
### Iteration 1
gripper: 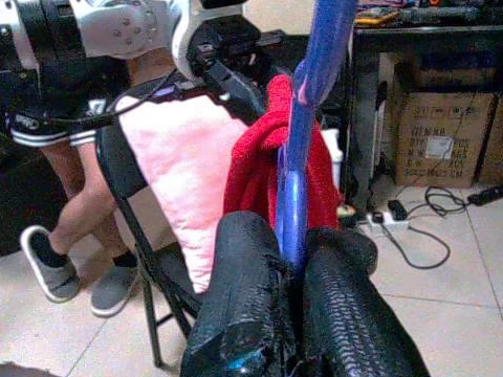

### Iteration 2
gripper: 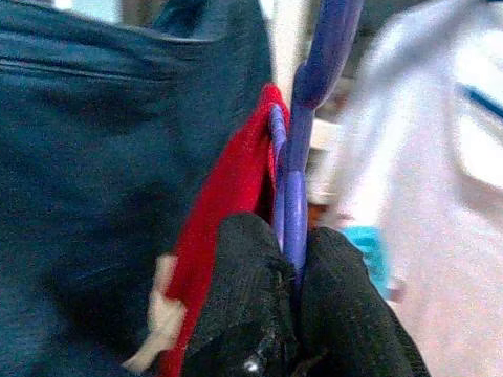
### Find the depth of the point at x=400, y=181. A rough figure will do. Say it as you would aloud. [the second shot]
Thirty-five centimetres

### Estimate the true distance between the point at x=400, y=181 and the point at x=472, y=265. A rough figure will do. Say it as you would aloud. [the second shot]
Nine centimetres

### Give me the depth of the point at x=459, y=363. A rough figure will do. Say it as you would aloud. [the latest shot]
Thirty-one centimetres

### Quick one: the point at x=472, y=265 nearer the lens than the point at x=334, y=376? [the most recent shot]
No

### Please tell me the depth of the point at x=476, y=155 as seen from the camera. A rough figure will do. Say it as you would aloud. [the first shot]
One hundred thirty-six centimetres

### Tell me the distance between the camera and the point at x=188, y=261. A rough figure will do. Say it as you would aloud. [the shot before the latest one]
Eighty centimetres

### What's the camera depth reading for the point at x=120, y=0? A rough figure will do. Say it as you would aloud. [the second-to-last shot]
Thirty-three centimetres

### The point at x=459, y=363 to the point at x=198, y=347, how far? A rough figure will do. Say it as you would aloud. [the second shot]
Thirty-one centimetres

